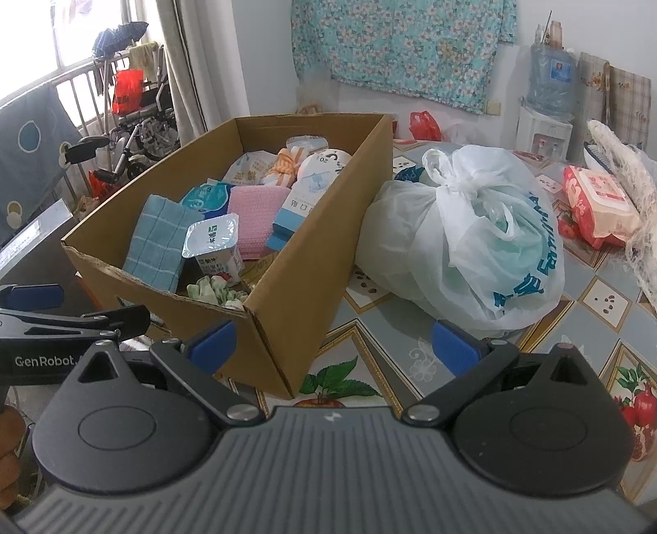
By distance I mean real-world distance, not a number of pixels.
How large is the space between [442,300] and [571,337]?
15.3cm

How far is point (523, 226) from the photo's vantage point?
234mm

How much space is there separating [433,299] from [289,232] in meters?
0.18

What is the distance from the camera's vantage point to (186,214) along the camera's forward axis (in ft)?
1.18

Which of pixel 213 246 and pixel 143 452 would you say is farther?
pixel 213 246

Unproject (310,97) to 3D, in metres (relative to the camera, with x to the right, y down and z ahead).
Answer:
(-0.139, -1.020, 1.890)

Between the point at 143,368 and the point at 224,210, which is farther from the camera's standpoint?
the point at 224,210

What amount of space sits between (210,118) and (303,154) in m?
1.30

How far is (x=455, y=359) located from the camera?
10.8 cm

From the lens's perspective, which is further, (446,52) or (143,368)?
(446,52)

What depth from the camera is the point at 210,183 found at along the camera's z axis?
18.64 inches

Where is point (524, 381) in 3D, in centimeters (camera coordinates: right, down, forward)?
(5.8, 4.0, 7.4)

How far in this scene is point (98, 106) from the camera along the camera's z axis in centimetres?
169.7

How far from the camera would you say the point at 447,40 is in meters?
1.37

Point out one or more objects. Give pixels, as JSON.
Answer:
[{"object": "table", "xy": [595, 304]}]

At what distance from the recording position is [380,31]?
1.47 metres

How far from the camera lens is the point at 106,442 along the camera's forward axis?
0.04m

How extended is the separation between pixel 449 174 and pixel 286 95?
1.78m
